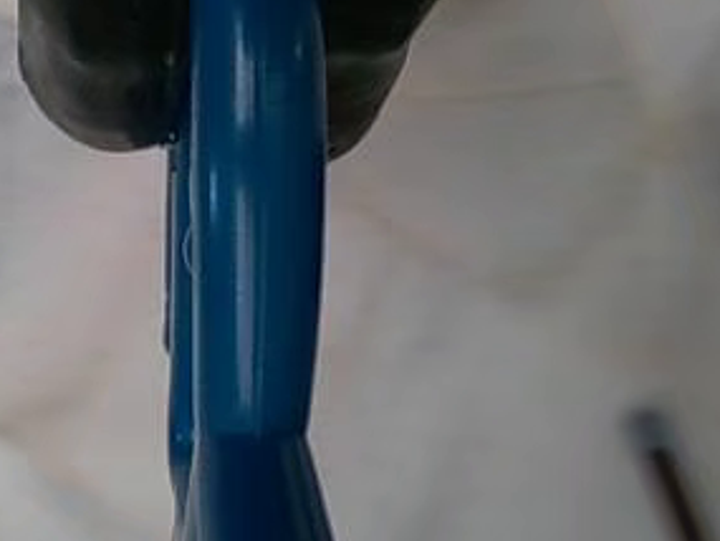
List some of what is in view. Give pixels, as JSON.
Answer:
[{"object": "blue plastic hanger", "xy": [238, 413]}]

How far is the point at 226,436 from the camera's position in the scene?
6.8cm

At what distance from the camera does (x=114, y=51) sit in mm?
72

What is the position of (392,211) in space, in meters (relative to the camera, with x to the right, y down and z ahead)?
(0.018, -0.038, 0.639)

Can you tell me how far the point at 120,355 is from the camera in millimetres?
652

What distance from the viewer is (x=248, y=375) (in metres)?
0.07

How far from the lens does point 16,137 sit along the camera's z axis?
0.61 meters

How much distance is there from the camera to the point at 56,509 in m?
0.67

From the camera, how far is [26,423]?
65.4 cm

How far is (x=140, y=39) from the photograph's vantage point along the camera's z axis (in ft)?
0.23

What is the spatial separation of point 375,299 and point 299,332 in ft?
1.91

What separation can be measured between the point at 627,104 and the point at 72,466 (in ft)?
1.41

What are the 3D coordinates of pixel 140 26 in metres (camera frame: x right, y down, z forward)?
(-0.016, -0.017, 0.070)
